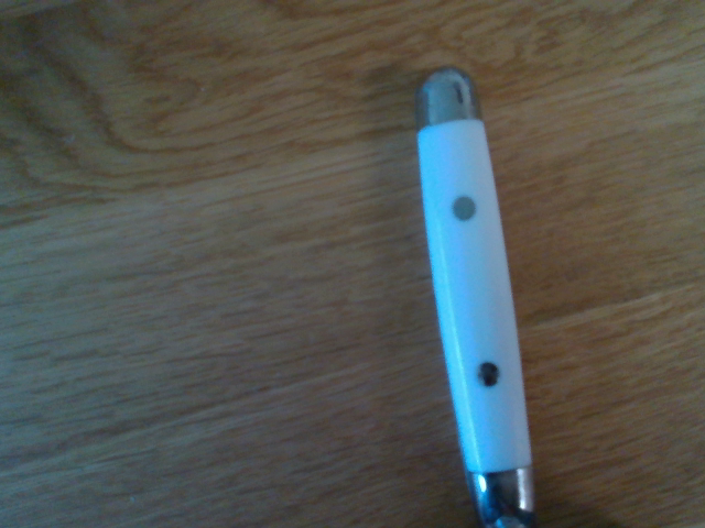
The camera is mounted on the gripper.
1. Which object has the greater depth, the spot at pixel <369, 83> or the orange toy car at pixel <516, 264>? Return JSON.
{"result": null}
2. Point to a white spoon handle. Return JSON.
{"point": [473, 319]}
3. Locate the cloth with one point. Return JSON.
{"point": null}
